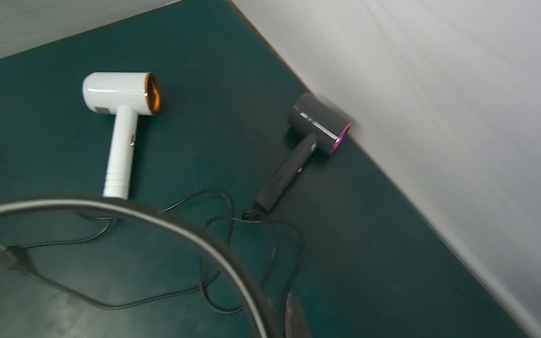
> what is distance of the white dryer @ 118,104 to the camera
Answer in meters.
0.483 m
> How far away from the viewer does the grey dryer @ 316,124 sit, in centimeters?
49.7 cm
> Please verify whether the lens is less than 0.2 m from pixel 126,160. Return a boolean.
false
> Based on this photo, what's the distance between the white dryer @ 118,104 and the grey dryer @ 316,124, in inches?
14.9 in
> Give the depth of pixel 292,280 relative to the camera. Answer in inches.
16.8 in
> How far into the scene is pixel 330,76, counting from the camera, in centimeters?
55.5 cm
